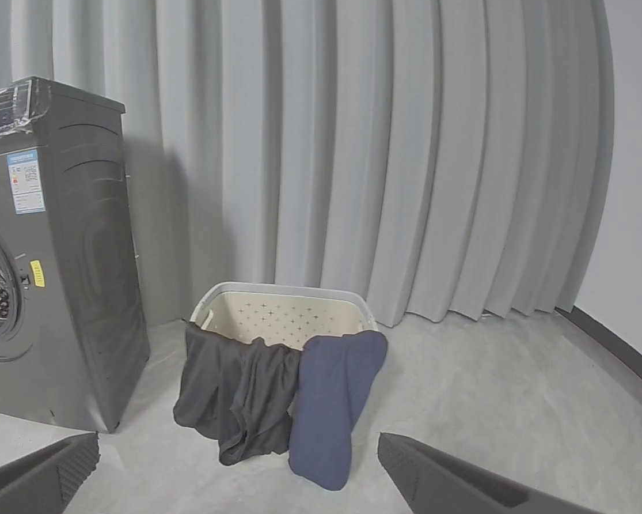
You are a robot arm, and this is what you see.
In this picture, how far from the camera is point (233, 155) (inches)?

38.4in

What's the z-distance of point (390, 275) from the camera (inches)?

48.5in

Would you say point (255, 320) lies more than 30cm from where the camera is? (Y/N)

Y

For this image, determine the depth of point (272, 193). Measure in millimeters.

1026mm

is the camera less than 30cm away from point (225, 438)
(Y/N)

N

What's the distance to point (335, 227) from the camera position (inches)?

45.2in

